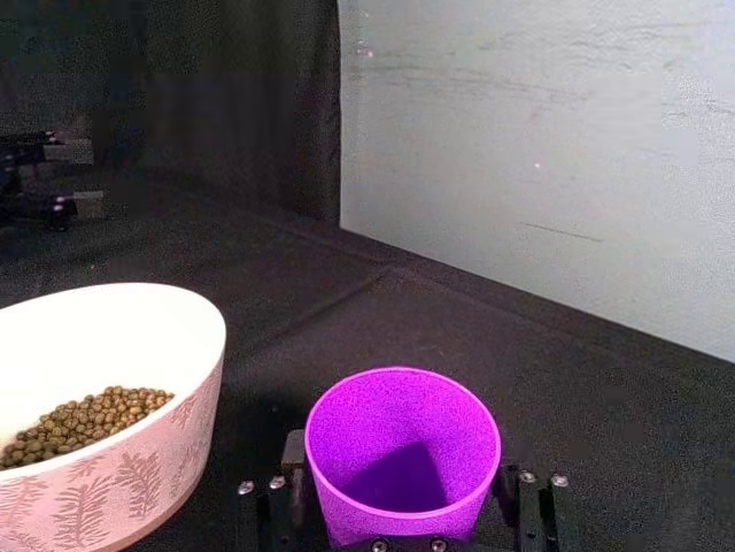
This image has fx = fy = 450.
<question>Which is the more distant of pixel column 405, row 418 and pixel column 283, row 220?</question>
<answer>pixel column 283, row 220</answer>
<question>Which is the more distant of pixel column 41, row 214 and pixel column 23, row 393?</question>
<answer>pixel column 41, row 214</answer>
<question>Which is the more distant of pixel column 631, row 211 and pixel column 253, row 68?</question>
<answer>pixel column 253, row 68</answer>
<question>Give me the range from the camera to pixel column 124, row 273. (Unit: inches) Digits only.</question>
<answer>17.1</answer>
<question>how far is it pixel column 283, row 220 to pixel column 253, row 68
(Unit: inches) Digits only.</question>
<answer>15.0</answer>
